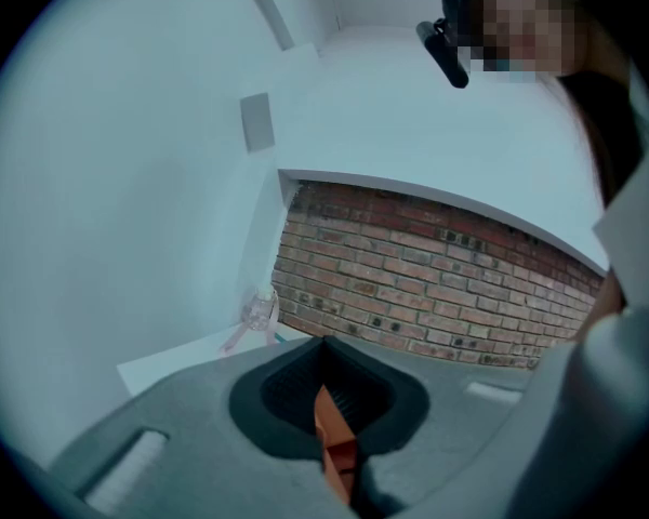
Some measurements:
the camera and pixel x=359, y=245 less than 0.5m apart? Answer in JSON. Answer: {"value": false}
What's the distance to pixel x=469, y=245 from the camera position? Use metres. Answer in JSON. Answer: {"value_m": 0.551}
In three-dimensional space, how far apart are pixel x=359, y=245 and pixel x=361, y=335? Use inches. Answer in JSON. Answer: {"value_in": 14.9}
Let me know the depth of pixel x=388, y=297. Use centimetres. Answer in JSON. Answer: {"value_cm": 62.4}
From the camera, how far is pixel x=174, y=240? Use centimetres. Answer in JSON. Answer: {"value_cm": 40.5}
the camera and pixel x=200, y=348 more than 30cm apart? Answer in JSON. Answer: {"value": true}
